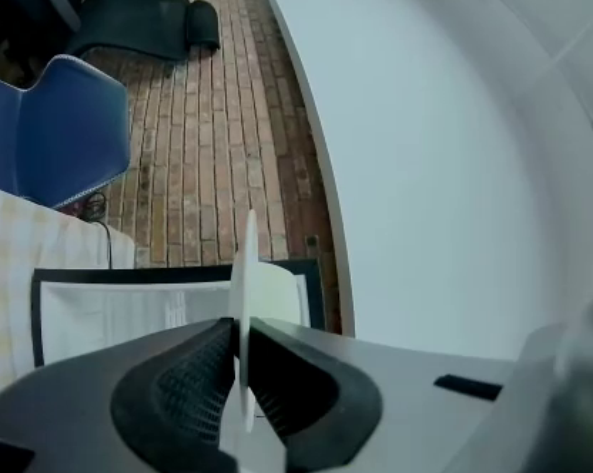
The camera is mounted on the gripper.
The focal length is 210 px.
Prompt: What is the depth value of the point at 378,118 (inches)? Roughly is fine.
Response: 29 in

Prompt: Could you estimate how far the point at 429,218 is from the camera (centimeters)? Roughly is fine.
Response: 71 cm

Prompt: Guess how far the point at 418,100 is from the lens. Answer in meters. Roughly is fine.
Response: 0.82 m

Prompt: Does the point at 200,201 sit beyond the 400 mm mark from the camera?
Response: yes

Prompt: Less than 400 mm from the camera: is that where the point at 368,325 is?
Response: no

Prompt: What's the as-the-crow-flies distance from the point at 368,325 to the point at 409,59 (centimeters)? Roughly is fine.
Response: 122 cm

